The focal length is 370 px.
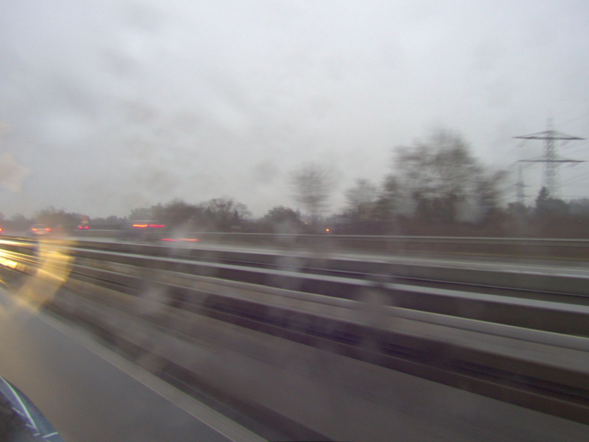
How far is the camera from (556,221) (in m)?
16.9

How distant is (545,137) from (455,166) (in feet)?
175

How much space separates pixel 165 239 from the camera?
23803 millimetres

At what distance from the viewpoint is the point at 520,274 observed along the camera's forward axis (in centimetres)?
335

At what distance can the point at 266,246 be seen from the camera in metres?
25.5

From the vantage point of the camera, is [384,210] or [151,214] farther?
[384,210]

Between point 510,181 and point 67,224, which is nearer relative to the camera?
point 510,181

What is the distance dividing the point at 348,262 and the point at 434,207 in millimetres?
39716

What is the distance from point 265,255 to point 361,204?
93.7 ft

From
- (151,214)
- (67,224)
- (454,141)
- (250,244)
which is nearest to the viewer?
(151,214)

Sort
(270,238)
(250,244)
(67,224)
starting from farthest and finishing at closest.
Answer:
(67,224) → (250,244) → (270,238)

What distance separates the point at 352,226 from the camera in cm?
2413

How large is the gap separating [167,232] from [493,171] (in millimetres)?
29195

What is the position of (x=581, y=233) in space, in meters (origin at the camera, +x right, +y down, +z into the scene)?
(12.66, 0.55, 15.60)

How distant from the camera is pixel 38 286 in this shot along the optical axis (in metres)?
9.49

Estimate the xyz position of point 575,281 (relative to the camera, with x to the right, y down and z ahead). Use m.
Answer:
(2.44, 0.51, 3.08)

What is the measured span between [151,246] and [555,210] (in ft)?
60.7

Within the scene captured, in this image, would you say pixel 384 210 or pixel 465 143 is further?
pixel 384 210

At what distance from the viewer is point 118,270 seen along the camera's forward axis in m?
11.4

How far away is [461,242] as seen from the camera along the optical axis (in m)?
16.4

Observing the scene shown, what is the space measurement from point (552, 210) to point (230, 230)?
81.2 ft

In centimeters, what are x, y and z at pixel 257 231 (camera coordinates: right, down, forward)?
(-312, 84, 3179)

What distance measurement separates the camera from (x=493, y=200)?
1311 inches
